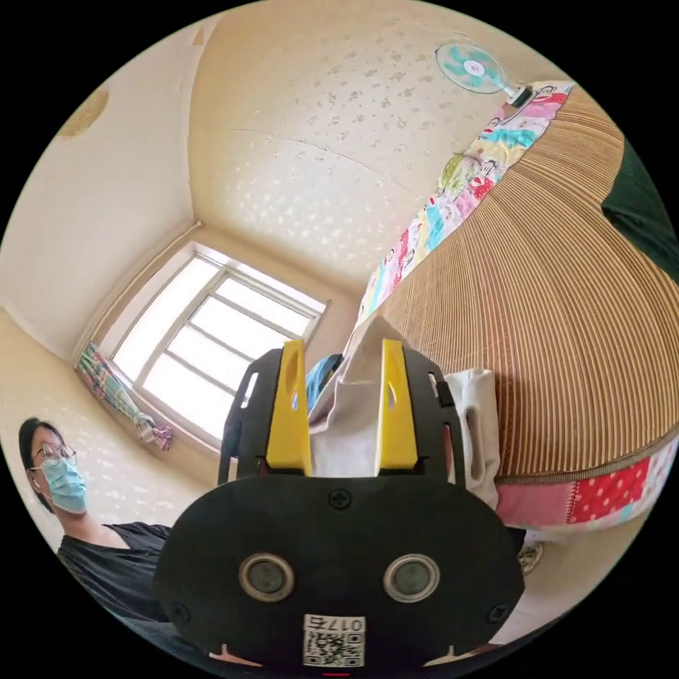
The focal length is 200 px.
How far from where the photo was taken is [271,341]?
209.3cm

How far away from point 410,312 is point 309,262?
1.74m

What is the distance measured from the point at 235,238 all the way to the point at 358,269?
5.476 ft

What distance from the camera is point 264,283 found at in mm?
2285

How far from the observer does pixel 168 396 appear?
1.48m

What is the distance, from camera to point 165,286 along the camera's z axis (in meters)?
1.87

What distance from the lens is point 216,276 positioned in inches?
84.72

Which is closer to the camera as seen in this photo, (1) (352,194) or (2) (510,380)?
(2) (510,380)

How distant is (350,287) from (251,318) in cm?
121.0

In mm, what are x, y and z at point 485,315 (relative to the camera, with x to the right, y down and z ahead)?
(322, -66, 362)

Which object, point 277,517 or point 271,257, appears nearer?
point 277,517

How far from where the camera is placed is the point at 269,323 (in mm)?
2163

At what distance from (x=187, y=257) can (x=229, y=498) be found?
3.13 meters

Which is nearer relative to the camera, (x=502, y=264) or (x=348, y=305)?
(x=502, y=264)

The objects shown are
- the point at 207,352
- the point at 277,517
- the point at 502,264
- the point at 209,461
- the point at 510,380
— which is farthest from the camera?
the point at 207,352

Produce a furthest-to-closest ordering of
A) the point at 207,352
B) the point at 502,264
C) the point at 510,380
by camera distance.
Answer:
the point at 207,352 > the point at 502,264 > the point at 510,380

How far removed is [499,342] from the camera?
29.7cm

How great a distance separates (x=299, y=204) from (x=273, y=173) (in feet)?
1.30

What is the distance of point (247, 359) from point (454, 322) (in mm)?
1902

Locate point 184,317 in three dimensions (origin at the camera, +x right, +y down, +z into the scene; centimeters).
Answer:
(-177.7, -31.7, 183.9)

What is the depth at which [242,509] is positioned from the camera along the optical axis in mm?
39

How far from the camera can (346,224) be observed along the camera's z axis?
1.62 metres

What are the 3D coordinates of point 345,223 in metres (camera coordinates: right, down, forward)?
(0.057, -1.122, 1.611)
